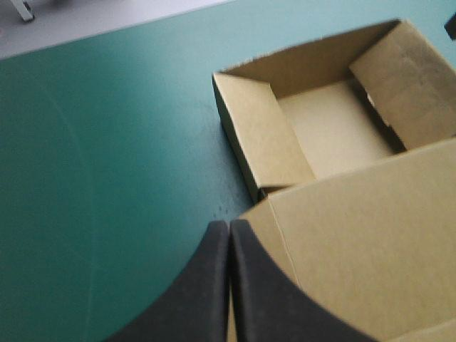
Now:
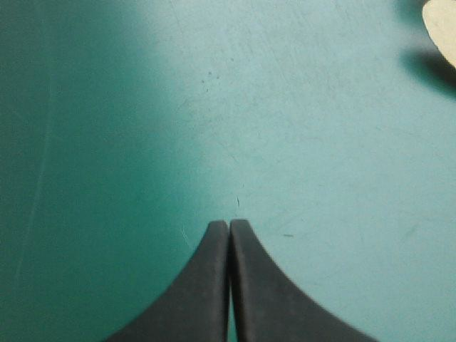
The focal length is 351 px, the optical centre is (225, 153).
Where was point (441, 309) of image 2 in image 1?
out of view
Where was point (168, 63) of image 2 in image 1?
[187, 198]
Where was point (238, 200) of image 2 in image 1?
hidden
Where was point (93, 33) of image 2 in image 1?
[126, 171]
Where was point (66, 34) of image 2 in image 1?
[105, 173]
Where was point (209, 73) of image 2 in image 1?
[220, 207]
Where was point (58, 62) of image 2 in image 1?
[100, 199]
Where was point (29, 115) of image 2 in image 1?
[79, 250]
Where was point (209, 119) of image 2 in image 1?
hidden
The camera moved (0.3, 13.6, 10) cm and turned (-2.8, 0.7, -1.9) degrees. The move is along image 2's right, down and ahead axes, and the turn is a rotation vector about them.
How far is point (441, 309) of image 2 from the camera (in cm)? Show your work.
In image 1: out of view, so can't triangulate
Estimated depth ≈ 26.6 cm
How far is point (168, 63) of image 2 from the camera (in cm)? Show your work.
In image 1: (187, 198)
Lens distortion: small
Without the rotation = (187, 198) rotated by (2.8, -0.7, 1.9) degrees = (182, 179)
Disparity in y = 179 − 63 = 116 px
Pixels from centre = 179 − 153 = 26 px
Depth = (focal length × move down − pixels from centre × move ahead) / disparity = (351 × 13.6 − 26 × 10) / 116 = (4773.6 − 260) / 116 = 4513.6 / 116 = 38.9 cm
